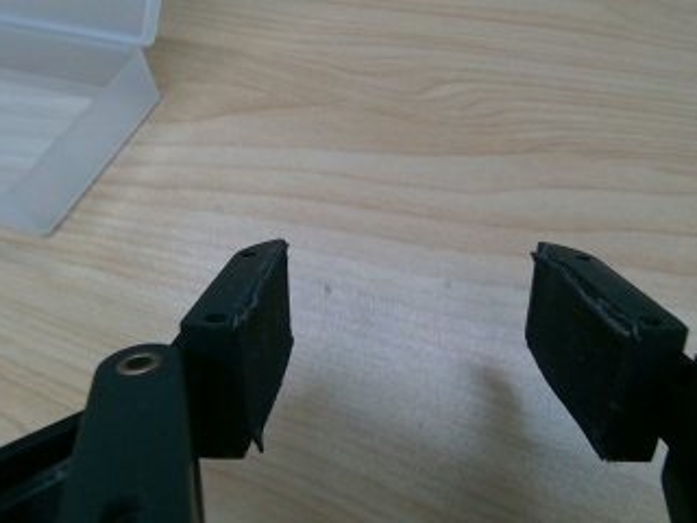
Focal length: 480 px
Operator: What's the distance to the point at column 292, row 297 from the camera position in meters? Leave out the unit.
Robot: 0.133
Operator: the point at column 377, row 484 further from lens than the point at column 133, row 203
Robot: no
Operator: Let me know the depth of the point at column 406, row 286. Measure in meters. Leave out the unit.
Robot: 0.132
